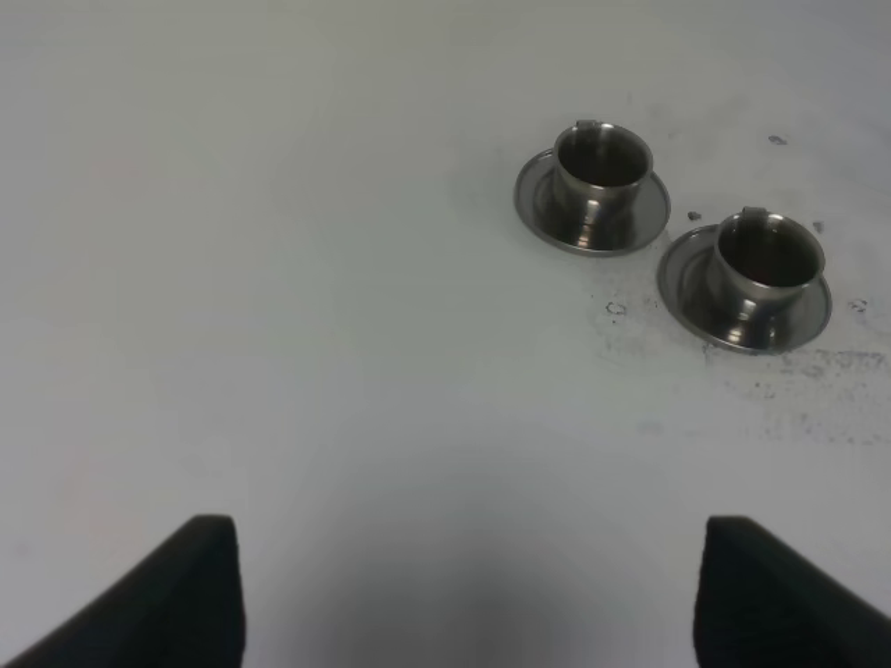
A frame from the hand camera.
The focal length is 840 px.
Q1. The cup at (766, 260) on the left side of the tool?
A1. No.

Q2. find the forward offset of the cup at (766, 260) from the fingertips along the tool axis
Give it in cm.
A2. Something like 34.1 cm.

